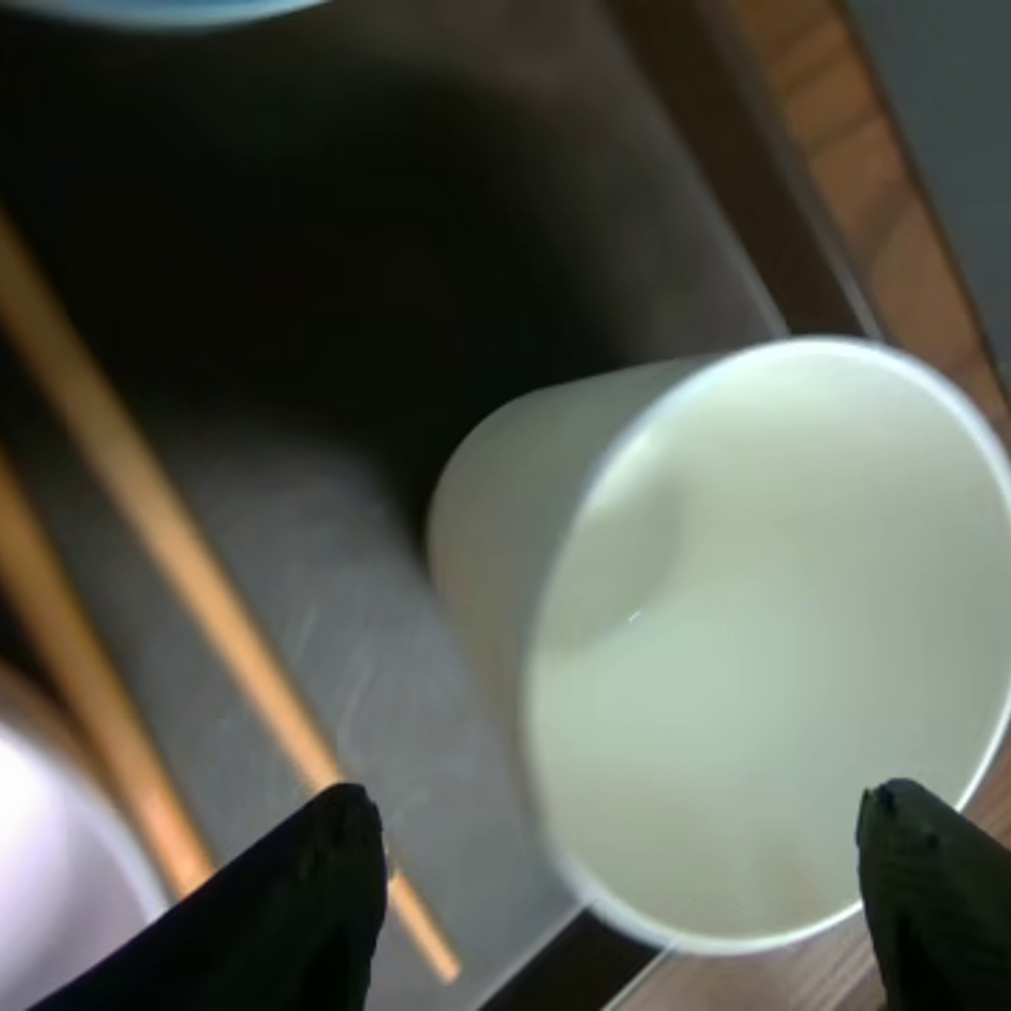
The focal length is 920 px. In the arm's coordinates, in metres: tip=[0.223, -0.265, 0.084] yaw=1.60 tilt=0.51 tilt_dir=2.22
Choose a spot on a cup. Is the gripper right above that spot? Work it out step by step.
Cup: at (734, 563)
Going straight down, the gripper lands at: (575, 796)
Error right in the picture ~ 0.054 m
Error up in the picture ~ 0.010 m
Picture right, in the arm's axes = (cos(yaw), sin(yaw)) = (cos(1.60), sin(1.60)) = (-0.029, 1.000)
Picture up, in the arm's axes = (-sin(yaw), cos(yaw)) = (-1.000, -0.029)
Move = error right * picture right + error up * picture up = 0.054 * (-0.029, 1.000) + 0.010 * (-1.000, -0.029) = (-0.012, 0.054) m
New position = tip + move = (0.223, -0.265) + (-0.012, 0.054) = (0.211, -0.211) m
Distance to move = sqrt((-0.012)**2 + 0.054**2) = 0.055 m
Lined up (within 0.02 m)? 0.055 >= 0.02, so no
